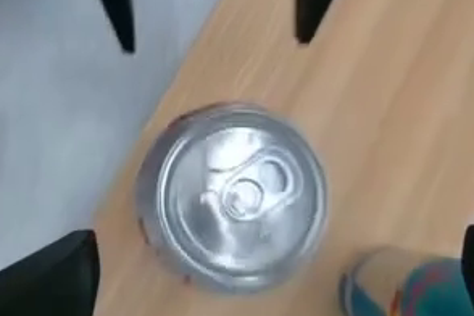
Determine whether the silver can is wider than 12 centimeters. No
Estimate how far from the lens the silver can is. (Unit: cm) Use a full sentence. From the lens, the silver can is about 16.4 centimeters away.
